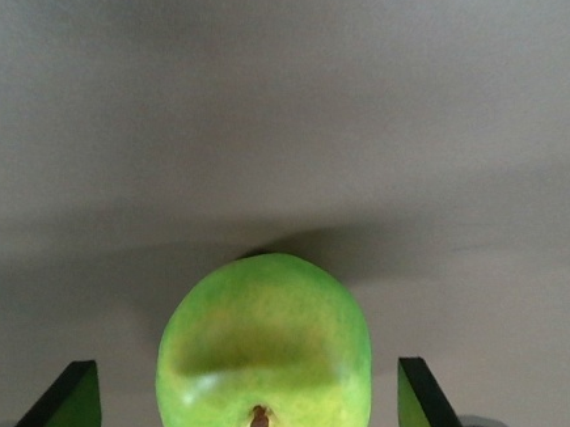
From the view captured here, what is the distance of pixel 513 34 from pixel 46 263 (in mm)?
208

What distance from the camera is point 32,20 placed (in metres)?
0.174

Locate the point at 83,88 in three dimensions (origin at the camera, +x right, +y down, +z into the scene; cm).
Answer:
(-7.5, -4.7, 18.5)

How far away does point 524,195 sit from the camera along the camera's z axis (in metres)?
0.202

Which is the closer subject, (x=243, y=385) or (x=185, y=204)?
(x=243, y=385)

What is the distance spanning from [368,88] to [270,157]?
4.6 centimetres

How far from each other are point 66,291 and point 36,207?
4.2 cm

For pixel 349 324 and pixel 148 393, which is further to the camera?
pixel 148 393

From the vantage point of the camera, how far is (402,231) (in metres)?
0.210

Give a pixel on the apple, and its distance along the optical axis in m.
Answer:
(264, 380), 0.165 m

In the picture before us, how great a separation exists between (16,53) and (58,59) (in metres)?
0.015

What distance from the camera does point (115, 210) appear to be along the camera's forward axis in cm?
20.9

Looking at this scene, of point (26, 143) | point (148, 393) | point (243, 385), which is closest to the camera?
point (243, 385)

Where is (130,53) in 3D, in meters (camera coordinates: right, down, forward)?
(-0.056, -0.058, 0.179)

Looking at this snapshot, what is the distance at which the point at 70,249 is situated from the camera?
0.218 metres

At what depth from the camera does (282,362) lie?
166mm

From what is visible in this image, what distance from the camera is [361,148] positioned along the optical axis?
19.4cm

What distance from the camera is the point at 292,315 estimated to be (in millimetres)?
173
